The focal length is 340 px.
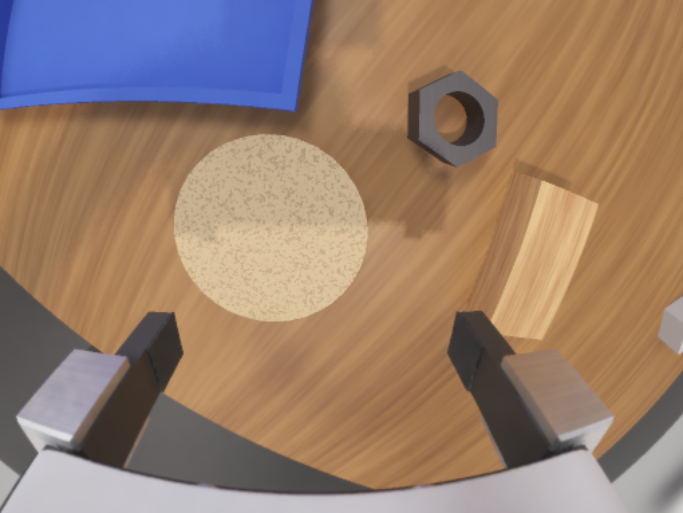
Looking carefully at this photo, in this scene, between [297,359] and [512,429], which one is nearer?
[512,429]

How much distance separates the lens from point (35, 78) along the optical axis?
0.402ft

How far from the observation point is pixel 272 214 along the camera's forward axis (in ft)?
0.540

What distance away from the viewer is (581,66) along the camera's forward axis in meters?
0.145

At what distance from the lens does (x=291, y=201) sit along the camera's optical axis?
0.534 ft

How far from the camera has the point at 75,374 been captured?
0.062 m

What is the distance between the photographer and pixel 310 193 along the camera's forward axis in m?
0.162

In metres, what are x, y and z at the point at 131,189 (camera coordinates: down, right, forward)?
(-0.036, -0.113, 0.158)

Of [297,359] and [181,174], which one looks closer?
[181,174]

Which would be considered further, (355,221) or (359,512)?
(355,221)

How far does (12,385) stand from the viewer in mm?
1412

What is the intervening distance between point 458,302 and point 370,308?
5.4 centimetres

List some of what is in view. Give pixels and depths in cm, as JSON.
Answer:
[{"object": "nut", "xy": [476, 117], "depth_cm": 14.5}, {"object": "coaster", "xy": [271, 228], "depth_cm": 16.7}, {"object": "block", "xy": [532, 256], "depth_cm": 15.5}]

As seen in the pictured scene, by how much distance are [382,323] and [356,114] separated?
0.116 meters

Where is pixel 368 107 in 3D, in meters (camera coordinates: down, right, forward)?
(-0.071, 0.014, 0.152)

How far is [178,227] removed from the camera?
0.537ft

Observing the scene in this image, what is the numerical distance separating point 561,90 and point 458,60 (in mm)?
68

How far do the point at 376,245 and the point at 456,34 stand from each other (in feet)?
0.390
